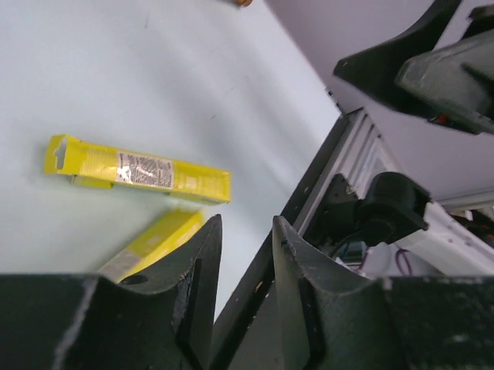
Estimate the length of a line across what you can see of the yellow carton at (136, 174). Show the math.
Actual span ≈ 17.8 cm
Opposite edges: (47, 154), (230, 195)
Span in the image = √((230 − 47)² + (195 − 154)²) = 188 px
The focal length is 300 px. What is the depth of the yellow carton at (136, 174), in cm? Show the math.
Depth = focal length × actual span / span in the image = 300 × 17.8 / 188 = 28.4 cm
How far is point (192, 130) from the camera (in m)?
0.374
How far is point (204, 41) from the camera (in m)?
0.422
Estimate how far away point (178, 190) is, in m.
0.303
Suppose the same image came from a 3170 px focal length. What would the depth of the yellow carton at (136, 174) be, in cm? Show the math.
Depth = focal length × actual span / span in the image = 3170 × 17.8 / 188 = 300.1 cm
